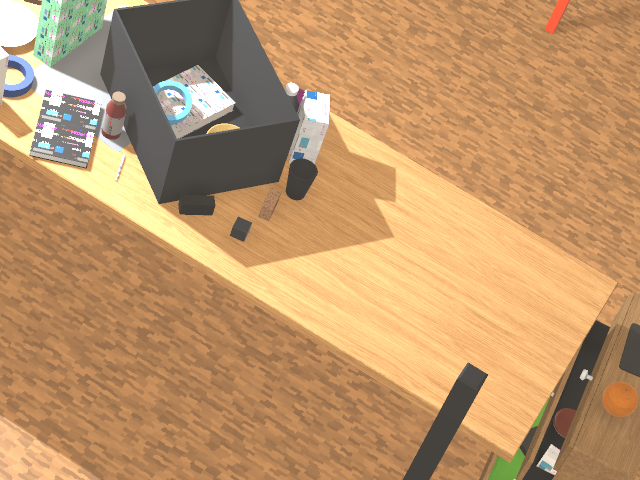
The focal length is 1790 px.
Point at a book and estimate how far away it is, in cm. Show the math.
Position in the image: (65, 129)
Edge pixels: (37, 122), (93, 135)
Apparent span = sqrt((93 - 37)**2 + (135 - 122)**2) = 57 px
True span ~ 12.8 cm
Depth = focal length * true span / apparent span = 1790 * 12.8 / 57 = 402.0 cm
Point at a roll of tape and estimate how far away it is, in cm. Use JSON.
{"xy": [182, 92], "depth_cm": 416.0}
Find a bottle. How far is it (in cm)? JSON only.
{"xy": [114, 116], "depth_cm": 405.3}
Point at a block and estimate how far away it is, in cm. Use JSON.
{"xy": [240, 229], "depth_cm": 399.9}
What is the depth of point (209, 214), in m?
4.045
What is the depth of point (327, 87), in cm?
554.9
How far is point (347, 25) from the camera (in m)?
5.738
